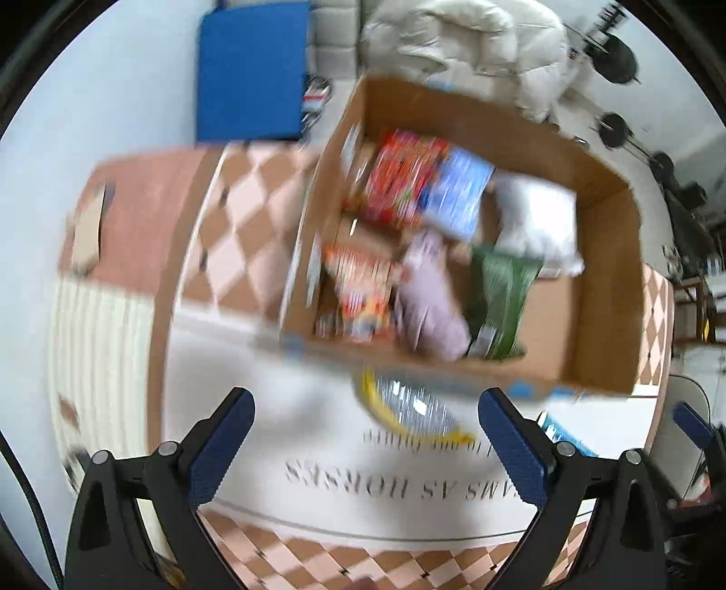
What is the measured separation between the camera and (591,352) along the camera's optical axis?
246mm

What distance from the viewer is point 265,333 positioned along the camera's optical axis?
0.264 metres

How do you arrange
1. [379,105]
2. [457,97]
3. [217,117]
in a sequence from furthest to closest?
[217,117] > [379,105] > [457,97]

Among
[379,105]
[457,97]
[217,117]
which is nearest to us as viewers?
[457,97]

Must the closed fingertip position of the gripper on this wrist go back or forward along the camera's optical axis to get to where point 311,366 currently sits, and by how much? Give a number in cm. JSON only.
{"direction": "forward", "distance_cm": 13.2}

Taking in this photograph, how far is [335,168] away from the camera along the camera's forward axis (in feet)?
0.693

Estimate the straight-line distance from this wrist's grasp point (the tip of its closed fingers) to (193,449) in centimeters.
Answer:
8.6

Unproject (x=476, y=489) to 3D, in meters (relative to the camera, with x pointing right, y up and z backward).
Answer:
(0.128, -0.210, -0.252)

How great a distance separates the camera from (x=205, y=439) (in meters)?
0.064

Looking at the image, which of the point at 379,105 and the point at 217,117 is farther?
the point at 217,117

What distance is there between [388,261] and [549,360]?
0.214 metres

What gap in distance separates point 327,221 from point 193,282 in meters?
0.169

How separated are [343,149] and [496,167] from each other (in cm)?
19.2

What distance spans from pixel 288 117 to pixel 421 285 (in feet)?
1.939

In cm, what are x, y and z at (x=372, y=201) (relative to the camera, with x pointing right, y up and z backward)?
(0.7, 10.2, -25.6)

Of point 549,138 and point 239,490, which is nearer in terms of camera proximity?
point 549,138

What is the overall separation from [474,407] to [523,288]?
13.0 cm

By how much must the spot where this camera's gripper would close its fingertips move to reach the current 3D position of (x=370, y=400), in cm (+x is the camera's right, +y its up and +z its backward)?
(0.5, -5.7, -13.0)

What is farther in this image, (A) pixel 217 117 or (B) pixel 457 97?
(A) pixel 217 117

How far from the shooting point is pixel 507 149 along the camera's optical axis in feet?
0.835

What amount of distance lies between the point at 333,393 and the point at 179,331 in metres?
0.188

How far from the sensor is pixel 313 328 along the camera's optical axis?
0.850ft

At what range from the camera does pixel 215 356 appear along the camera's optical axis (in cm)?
26.2

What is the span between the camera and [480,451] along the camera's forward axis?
25.6 centimetres

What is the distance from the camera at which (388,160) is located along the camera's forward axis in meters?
0.257

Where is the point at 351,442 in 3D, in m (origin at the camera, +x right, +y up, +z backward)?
(-0.014, -0.136, -0.257)

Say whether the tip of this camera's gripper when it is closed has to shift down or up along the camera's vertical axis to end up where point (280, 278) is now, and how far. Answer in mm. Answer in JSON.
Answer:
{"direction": "up", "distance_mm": 63}
